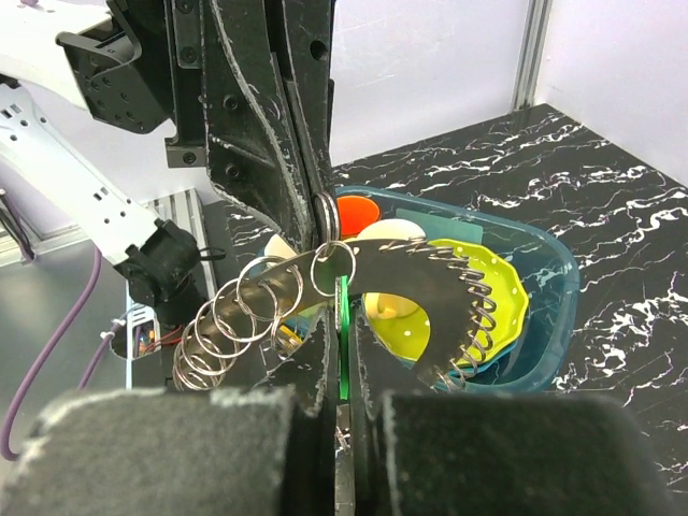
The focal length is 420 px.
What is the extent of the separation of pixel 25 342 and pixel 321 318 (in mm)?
651

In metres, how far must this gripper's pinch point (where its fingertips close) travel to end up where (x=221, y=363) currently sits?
0.049

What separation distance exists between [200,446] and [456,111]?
0.964m

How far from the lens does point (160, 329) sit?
569 millimetres

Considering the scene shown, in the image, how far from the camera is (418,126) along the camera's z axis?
89.2 cm

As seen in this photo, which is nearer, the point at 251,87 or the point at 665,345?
the point at 251,87

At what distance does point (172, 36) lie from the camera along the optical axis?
0.554 ft

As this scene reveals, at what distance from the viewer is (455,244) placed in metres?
0.569

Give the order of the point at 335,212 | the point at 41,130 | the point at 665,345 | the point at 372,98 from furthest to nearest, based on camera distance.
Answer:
the point at 372,98, the point at 665,345, the point at 41,130, the point at 335,212

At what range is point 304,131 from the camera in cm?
15.4

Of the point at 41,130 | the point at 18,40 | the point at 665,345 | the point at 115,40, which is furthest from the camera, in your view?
the point at 665,345

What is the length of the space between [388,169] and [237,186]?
621mm

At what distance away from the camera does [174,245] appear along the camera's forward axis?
500mm

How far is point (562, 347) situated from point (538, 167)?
437mm

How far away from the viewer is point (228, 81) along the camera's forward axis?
0.172 m

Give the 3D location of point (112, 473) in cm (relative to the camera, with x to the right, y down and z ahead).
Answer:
(-1.7, 1.5, 3.1)

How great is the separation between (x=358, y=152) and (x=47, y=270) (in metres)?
0.594

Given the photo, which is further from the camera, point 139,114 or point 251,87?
point 139,114

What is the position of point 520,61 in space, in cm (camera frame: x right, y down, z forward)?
(35.8, -41.7, 86.6)

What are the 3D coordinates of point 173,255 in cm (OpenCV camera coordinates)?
(-20.7, -0.9, 49.7)

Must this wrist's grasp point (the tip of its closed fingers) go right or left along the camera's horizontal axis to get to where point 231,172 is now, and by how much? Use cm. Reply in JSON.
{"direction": "left", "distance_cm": 5.1}

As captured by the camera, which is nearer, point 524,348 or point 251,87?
point 251,87

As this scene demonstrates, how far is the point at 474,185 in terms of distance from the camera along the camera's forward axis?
72.2cm

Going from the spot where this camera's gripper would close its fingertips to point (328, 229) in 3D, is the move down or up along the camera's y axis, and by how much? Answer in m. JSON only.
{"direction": "up", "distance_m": 0.031}

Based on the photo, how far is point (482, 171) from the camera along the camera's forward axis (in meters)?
0.747

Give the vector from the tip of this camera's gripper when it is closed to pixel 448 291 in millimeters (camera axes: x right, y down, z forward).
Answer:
(39, -8, 8)

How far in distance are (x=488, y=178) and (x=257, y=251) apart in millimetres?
413
